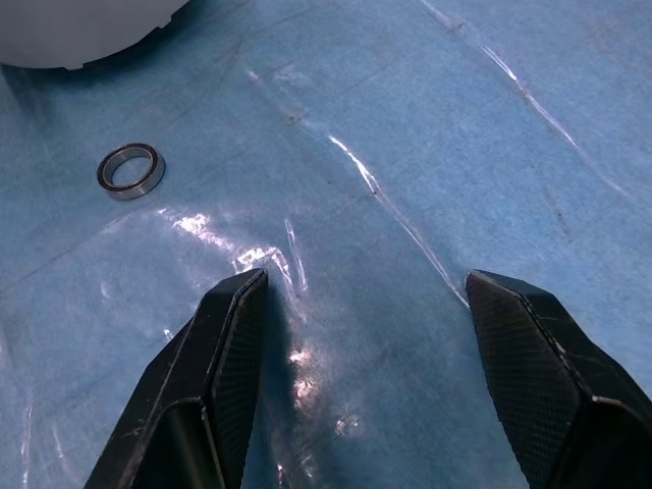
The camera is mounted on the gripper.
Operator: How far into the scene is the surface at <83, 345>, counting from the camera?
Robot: approx. 10.9 centimetres
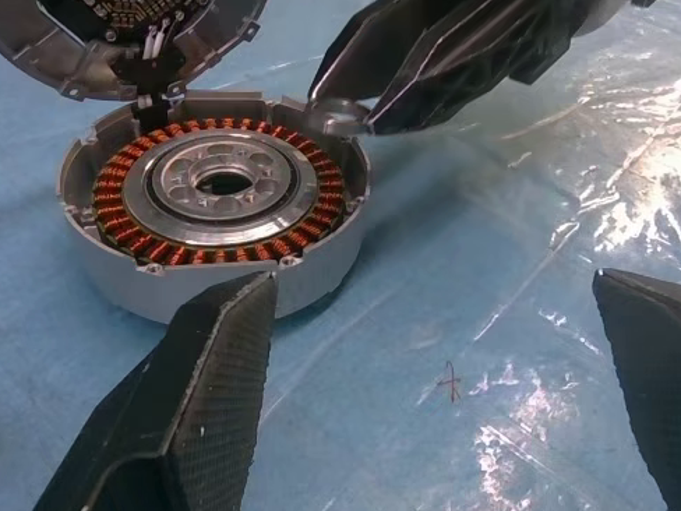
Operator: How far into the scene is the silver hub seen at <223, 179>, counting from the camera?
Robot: approx. 18.0 centimetres
